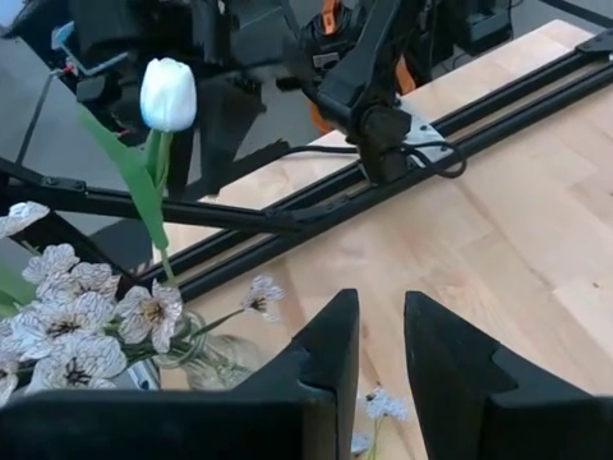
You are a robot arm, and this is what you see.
<question>alignment move for the white tulip @ <167, 87>?</question>
<answer>Left: 111 mm, up: 50 mm.</answer>
<question>How far does the hand have to reach forward to get level with the white tulip @ <167, 87>?</question>
<answer>151 mm.</answer>
